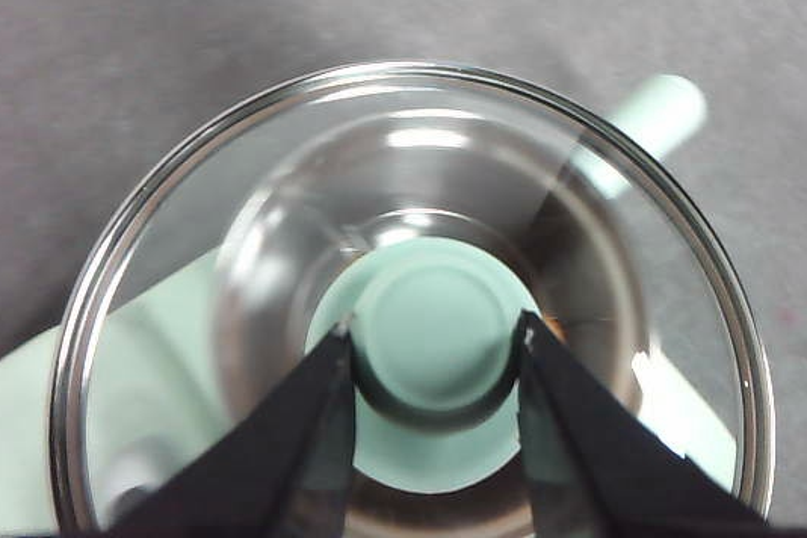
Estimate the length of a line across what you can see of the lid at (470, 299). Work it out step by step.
True span ≈ 15.2 cm
Edges: (71, 299), (744, 299)
Apparent span = 744 − 71 = 673 px
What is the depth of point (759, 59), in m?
0.470
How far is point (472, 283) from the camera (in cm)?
11.9
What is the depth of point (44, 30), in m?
0.413
